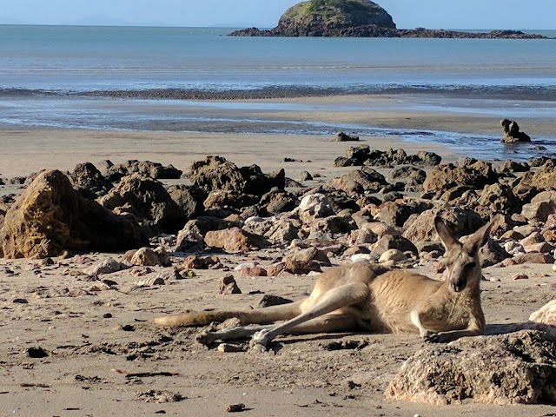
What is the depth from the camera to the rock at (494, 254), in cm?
969.5
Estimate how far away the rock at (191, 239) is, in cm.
1078.1
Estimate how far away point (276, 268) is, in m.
9.03
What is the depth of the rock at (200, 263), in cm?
943.8
